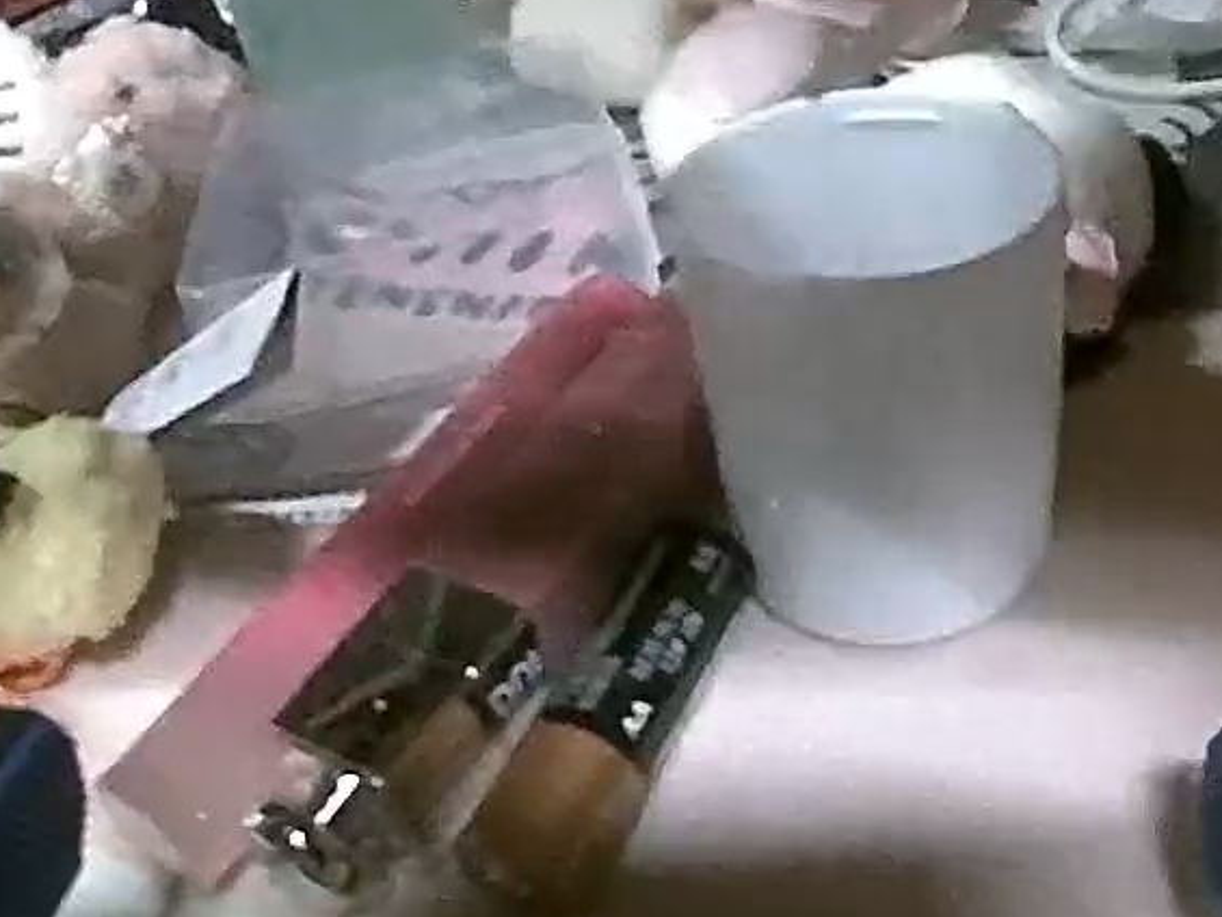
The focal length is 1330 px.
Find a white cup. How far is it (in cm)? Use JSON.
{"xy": [920, 479], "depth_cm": 13.6}
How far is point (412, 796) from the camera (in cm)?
12.9
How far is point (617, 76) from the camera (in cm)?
25.2
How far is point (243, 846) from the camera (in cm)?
13.5
